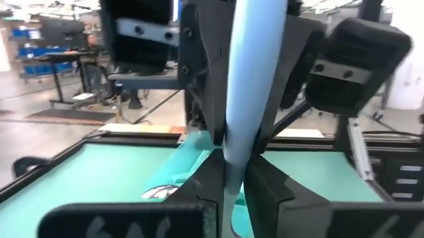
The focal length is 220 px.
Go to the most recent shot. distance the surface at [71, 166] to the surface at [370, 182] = 0.682 m
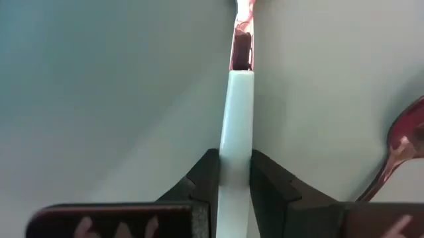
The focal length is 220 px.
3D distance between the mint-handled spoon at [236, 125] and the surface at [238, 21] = 0.044 m
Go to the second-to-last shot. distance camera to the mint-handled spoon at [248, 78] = 0.070 m
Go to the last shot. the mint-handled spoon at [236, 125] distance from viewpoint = 0.095 m
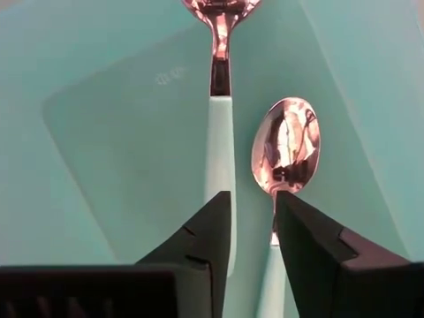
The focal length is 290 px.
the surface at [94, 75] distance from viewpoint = 0.173 m
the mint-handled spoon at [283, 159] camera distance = 0.145 m
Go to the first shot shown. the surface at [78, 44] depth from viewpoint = 3.745 m
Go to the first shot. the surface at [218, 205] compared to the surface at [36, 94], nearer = The surface at [218, 205]
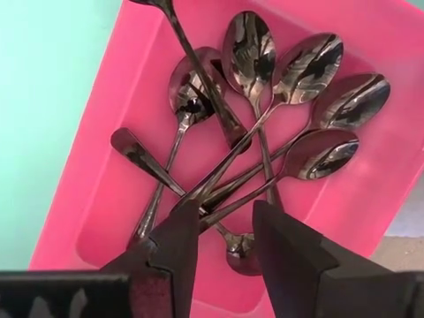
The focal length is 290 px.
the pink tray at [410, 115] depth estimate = 0.187 m
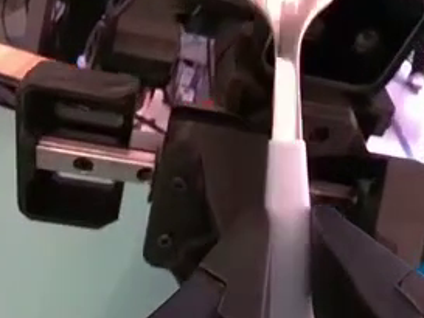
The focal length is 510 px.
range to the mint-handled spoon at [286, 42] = 0.112 m
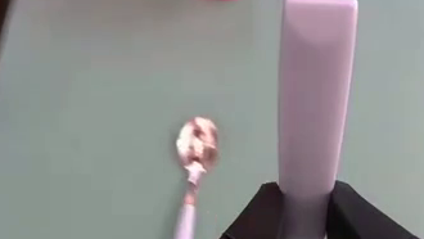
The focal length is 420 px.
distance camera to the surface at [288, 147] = 0.091 m
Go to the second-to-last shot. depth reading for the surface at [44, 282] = 0.397 m
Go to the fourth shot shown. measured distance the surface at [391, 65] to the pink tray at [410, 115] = 0.037 m
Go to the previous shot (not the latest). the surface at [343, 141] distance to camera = 0.164 m
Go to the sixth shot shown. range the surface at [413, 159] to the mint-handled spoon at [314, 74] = 0.294 m
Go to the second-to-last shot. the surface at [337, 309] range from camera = 0.084 m
